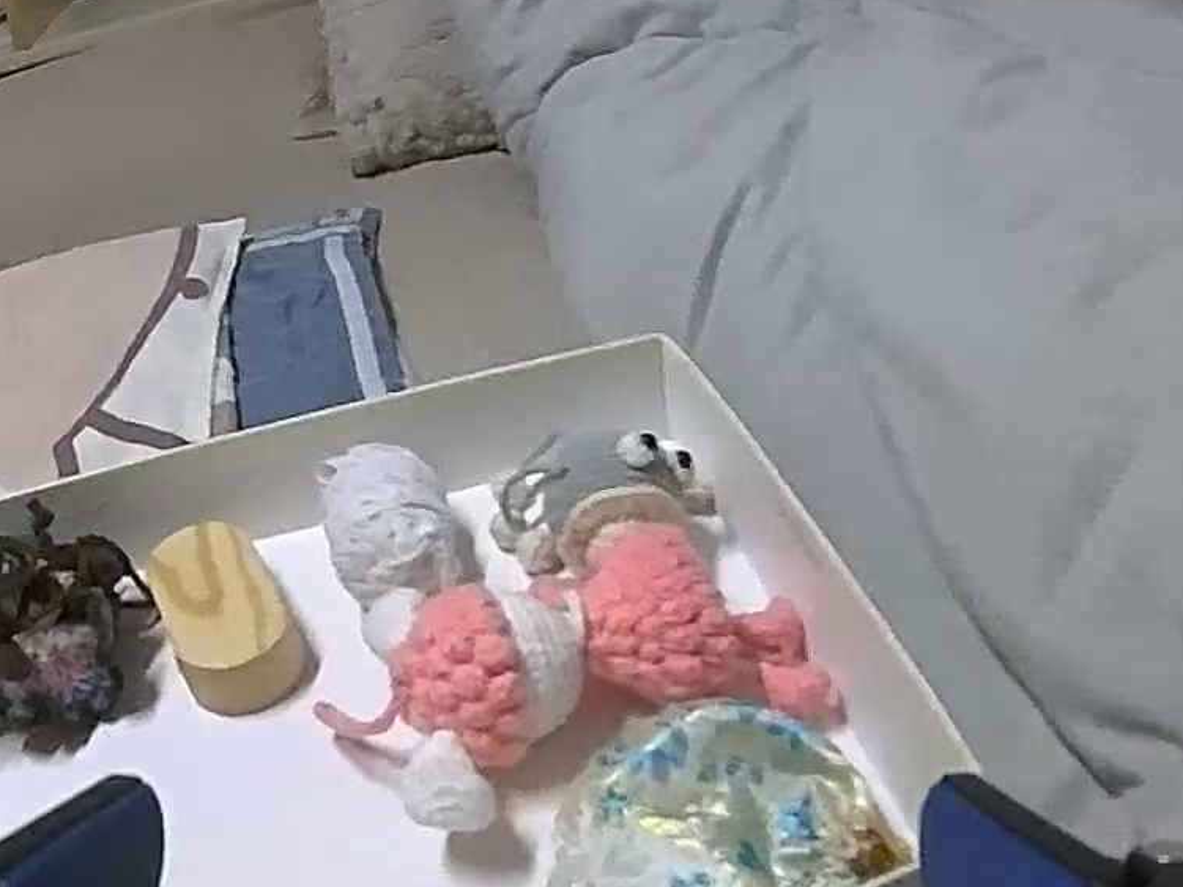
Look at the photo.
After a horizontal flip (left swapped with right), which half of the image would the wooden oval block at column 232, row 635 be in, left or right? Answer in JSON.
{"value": "right"}

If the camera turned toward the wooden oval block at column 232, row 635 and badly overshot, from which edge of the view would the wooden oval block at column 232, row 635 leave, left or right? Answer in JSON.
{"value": "right"}

